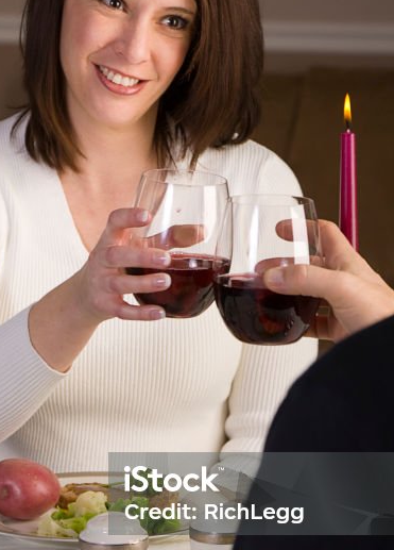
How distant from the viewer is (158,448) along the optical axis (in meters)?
1.89

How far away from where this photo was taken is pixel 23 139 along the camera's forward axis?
2.04 metres

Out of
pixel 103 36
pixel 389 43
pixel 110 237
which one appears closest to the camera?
pixel 110 237

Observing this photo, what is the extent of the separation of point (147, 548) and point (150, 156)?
949 millimetres

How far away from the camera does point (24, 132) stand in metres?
2.04

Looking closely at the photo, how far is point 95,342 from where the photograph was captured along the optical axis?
1915 millimetres

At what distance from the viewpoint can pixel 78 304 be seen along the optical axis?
148 cm

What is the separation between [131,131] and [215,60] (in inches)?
6.7

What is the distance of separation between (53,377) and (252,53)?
66 cm

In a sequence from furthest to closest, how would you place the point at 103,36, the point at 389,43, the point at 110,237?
the point at 389,43
the point at 103,36
the point at 110,237

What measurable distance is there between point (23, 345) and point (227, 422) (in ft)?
1.69

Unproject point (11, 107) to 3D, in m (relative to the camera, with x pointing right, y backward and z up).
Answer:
(-0.30, -2.18, 0.27)

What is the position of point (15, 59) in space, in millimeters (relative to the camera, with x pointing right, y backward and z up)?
(-625, -4704, 741)

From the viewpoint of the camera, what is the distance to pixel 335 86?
4416 millimetres

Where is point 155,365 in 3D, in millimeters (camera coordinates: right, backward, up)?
(-59, -1939, -128)

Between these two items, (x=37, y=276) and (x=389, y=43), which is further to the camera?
(x=389, y=43)

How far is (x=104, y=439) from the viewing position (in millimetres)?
1885

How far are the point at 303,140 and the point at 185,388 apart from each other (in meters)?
2.47

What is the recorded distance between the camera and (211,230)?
122 centimetres

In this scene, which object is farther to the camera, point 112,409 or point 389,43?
point 389,43

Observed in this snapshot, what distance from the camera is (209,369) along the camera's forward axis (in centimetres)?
197

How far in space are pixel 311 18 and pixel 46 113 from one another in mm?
2784

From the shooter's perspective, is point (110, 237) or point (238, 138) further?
point (238, 138)
